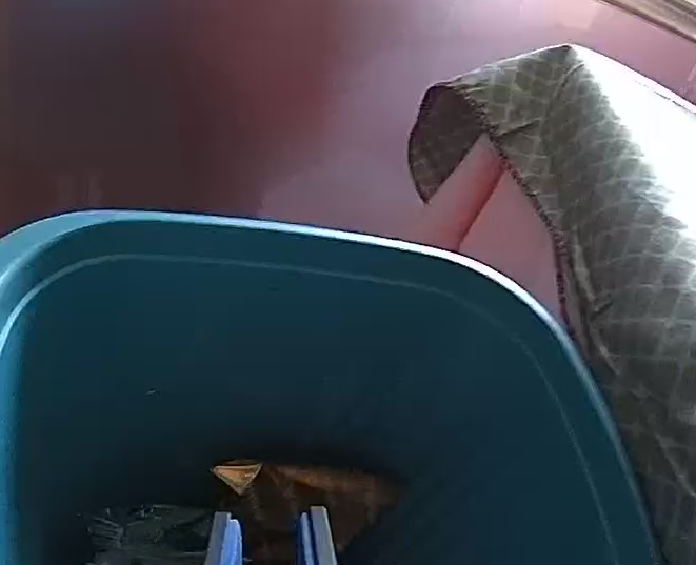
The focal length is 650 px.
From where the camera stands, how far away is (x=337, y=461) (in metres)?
0.29

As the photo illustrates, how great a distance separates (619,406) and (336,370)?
11.3cm

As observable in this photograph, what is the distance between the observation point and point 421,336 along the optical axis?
0.25m

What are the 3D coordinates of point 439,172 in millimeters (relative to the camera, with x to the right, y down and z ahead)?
(60, -72, 419)

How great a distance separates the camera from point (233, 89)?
0.46 metres

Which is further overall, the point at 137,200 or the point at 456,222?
the point at 137,200

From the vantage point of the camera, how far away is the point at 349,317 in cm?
24.4

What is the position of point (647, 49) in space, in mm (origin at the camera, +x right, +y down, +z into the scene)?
(310, -245, 591)

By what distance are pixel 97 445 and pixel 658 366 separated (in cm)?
20.4

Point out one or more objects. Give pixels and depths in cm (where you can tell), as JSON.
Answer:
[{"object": "teal trash bin", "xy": [158, 318], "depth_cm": 22.1}, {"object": "brown foil wrapper", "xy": [316, 491]}, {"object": "maroon cabinet", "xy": [221, 44], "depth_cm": 42.6}, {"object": "green patterned cloth", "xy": [670, 369], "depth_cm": 17.6}]

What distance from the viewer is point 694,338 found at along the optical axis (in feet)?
0.57

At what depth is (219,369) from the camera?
24.4 cm

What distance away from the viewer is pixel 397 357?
257 millimetres

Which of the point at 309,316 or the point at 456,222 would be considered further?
the point at 456,222

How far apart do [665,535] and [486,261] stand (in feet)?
0.71

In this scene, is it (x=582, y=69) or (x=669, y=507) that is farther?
(x=582, y=69)

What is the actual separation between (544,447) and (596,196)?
0.347 feet

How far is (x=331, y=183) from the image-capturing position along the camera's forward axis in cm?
56.6
